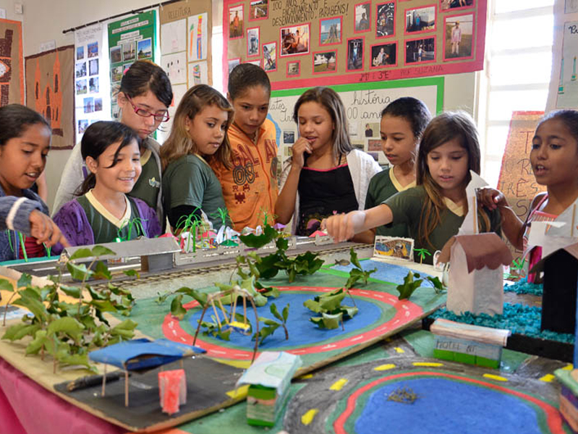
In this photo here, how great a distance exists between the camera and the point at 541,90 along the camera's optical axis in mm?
3094

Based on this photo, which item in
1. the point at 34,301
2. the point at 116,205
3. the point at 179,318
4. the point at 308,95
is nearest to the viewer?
the point at 34,301

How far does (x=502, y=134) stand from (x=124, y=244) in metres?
2.58

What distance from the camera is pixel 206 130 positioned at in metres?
2.48

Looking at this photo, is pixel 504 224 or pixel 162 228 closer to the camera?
pixel 504 224

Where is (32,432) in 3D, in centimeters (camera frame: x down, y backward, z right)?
(38, -93, -46)

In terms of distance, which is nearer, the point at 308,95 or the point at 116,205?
the point at 116,205

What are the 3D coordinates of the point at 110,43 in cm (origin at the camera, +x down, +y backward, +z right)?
(-193, -581, -198)

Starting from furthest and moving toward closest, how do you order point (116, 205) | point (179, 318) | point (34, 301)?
1. point (116, 205)
2. point (179, 318)
3. point (34, 301)

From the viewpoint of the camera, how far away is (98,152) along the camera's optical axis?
7.26 ft

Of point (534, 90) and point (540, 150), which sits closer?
point (540, 150)

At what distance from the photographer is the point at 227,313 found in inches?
49.4

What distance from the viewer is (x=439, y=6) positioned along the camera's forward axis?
3336 millimetres

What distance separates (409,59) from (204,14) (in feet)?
7.18

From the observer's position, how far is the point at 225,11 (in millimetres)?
4691

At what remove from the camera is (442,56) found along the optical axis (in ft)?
11.0

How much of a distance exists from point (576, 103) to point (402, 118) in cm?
108

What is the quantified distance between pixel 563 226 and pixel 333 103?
1763 mm

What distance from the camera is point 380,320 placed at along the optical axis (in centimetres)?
124

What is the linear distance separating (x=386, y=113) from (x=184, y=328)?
1.76 m

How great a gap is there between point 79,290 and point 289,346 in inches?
17.8

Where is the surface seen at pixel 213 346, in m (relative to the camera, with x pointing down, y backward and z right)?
(0.27, -1.08, -0.15)

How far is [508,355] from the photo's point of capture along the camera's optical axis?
1080 millimetres
